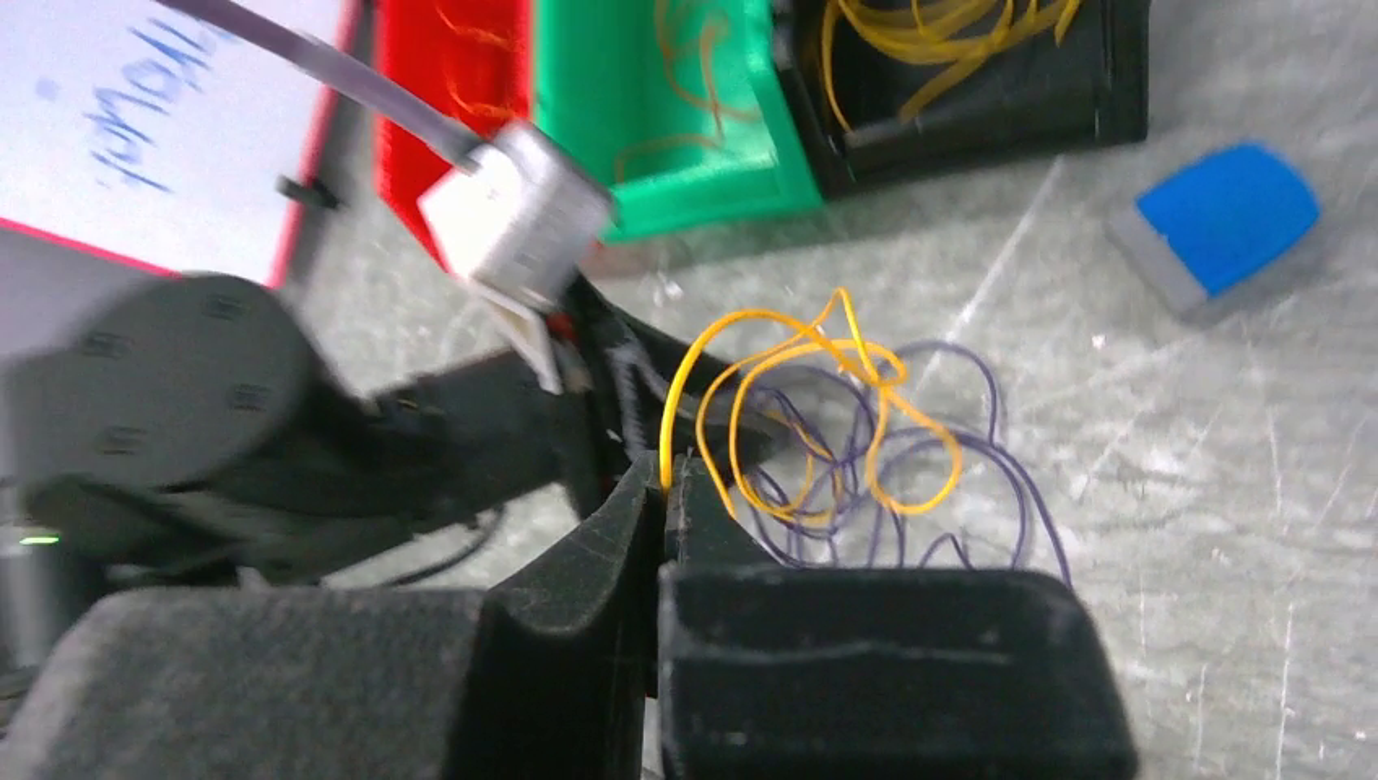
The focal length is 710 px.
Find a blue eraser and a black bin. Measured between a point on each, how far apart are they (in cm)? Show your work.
Blue eraser: pixel (1203, 231), depth ≈ 23.9 cm
Black bin: pixel (1055, 98), depth ≈ 24.3 cm
Offset across the image ≈ 6.8 cm
Depth offset = 24.3 − 23.9 = 0.4 cm
Distance = √(offset across the image² + depth offset²) = √(6.8² + 0.4²) = 6.8 cm
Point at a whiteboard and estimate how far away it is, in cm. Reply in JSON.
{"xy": [160, 117], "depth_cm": 48.6}
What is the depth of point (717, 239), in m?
0.36
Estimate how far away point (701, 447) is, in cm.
28.7
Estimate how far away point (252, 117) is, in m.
0.50
